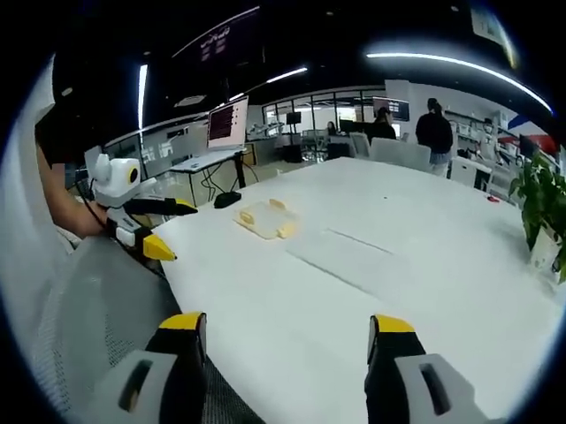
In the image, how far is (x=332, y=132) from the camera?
4.179 meters

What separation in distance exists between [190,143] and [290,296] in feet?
18.192

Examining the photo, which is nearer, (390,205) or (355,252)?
(355,252)

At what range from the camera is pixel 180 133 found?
4259 millimetres

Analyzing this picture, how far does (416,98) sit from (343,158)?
415.8cm

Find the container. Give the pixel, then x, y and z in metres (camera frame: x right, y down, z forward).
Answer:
(264, 218), at (-0.048, -0.018, 0.463)

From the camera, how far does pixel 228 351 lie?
0.181m

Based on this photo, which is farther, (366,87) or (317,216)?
(366,87)

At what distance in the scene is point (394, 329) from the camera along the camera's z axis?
0.231ft

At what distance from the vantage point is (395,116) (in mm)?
2099

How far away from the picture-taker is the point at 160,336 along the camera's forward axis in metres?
0.064

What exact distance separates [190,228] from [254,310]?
1.127 ft

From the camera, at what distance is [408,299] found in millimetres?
208

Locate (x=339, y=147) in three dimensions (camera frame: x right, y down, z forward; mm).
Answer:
(1173, -1684, 3609)

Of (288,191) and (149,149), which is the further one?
(149,149)

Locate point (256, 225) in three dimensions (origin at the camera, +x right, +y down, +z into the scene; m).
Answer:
(-0.065, 0.000, 0.439)

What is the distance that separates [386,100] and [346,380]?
317.3 cm

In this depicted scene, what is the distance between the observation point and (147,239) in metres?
0.196
